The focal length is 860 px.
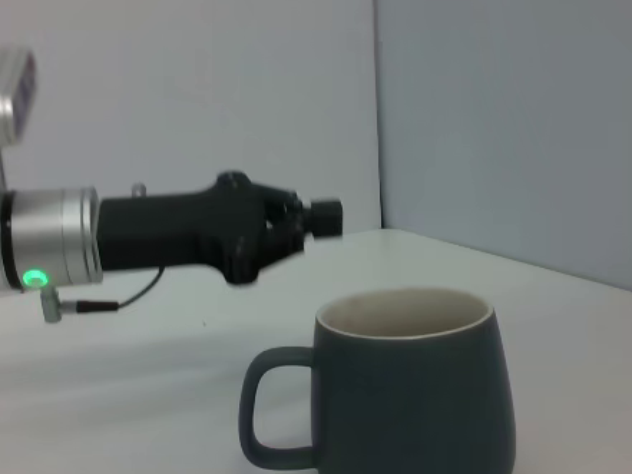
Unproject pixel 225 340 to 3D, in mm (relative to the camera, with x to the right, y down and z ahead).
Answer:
(-66, 75, 630)

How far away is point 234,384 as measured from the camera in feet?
1.779

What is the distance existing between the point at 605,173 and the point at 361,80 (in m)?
0.330

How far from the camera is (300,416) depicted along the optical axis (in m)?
0.488

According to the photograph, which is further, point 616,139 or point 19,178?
point 19,178

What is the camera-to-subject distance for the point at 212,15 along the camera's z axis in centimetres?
84.8

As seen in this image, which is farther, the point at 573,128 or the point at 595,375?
the point at 573,128

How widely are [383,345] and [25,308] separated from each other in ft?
1.574

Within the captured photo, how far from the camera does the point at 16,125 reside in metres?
0.438

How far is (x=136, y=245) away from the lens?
1.594 ft

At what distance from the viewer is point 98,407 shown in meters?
0.519

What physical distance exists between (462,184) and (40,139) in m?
0.399

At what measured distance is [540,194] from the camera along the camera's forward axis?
750 mm

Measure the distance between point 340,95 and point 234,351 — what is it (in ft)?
1.336

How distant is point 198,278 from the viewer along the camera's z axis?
2.670 ft

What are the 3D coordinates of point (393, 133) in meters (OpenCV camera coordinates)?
(0.084, -0.112, 0.939)

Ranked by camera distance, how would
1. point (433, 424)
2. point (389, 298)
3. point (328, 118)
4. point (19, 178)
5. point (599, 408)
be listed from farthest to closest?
1. point (328, 118)
2. point (19, 178)
3. point (599, 408)
4. point (389, 298)
5. point (433, 424)

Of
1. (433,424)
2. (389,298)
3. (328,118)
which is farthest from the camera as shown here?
(328,118)

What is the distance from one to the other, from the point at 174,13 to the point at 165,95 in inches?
3.05

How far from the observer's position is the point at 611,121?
670 mm

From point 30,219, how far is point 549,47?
44.6 cm

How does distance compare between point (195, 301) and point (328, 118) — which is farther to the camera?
point (328, 118)

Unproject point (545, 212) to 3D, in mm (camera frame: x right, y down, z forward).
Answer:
(196, -21, 749)
